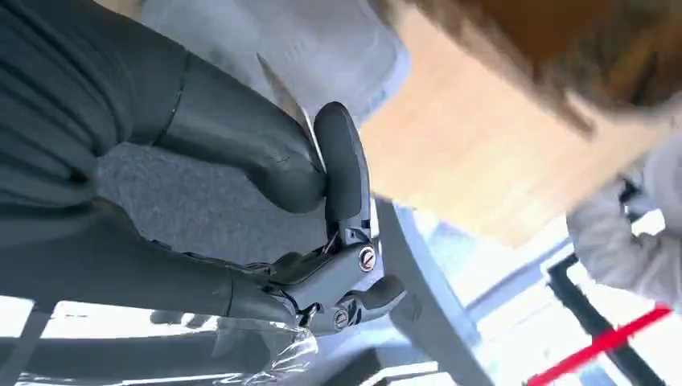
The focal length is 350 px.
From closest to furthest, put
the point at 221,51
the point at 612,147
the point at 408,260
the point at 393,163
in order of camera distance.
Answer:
the point at 221,51
the point at 393,163
the point at 612,147
the point at 408,260

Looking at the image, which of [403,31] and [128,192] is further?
[128,192]

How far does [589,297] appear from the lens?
121.48 inches

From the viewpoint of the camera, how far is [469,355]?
1.086 metres

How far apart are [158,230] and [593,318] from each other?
3.460m

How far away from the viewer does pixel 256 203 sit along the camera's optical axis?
1331mm

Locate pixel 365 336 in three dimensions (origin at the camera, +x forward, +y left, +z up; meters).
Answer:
(2.904, -0.200, -1.180)

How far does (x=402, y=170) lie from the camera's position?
0.309 m

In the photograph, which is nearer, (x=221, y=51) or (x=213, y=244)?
(x=221, y=51)

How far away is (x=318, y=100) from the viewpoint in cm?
19.2

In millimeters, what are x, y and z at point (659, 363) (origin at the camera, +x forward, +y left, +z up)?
(2598, -2391, -1260)

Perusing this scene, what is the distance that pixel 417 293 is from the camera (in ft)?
4.126

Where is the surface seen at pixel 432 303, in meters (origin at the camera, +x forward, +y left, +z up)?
(1.212, -0.316, -0.378)

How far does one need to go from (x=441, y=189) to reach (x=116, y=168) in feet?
3.297

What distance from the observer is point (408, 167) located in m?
0.310

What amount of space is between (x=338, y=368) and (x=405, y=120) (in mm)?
3236

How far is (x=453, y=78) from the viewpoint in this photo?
0.833 ft

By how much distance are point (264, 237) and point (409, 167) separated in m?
1.266

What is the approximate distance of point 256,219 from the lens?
54.87 inches

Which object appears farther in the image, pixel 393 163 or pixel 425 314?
pixel 425 314

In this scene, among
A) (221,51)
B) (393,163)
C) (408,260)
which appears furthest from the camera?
(408,260)

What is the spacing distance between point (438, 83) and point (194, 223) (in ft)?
3.942

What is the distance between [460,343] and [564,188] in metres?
0.820
